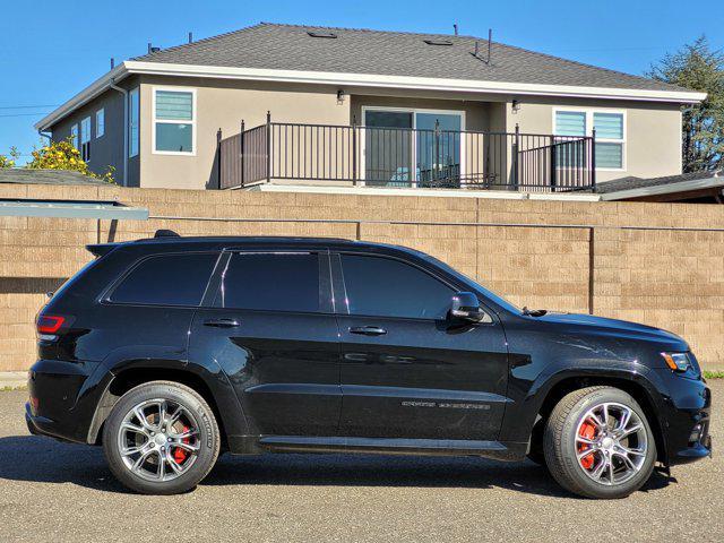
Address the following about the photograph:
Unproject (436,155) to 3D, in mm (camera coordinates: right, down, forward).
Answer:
(1575, -2464, 20812)

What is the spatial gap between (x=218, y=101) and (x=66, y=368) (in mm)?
14788

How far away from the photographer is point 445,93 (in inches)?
861

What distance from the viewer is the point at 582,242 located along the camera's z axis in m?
14.2

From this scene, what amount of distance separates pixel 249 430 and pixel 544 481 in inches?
89.6

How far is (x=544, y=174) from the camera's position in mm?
20625

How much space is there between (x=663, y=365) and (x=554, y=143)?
1431 centimetres

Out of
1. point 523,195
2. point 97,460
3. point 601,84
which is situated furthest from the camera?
point 601,84

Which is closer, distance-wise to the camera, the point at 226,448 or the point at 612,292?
the point at 226,448

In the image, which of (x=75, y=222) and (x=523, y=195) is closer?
(x=75, y=222)

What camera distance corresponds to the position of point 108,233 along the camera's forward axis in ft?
41.7

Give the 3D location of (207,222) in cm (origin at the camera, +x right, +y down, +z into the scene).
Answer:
(-205, -65, 1298)

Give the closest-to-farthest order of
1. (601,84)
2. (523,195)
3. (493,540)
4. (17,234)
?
(493,540) < (17,234) < (523,195) < (601,84)

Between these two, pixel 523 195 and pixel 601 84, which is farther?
pixel 601 84

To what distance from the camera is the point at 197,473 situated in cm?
661

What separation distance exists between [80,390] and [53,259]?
20.8 ft

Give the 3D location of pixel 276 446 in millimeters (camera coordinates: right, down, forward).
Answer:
(-584, 1195, 6695)

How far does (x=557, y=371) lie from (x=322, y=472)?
2.04 meters

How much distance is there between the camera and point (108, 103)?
23.5 m

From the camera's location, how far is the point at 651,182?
1923 centimetres

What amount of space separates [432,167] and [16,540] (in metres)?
16.9

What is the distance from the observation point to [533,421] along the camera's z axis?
669cm

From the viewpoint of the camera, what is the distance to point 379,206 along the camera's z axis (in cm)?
1350
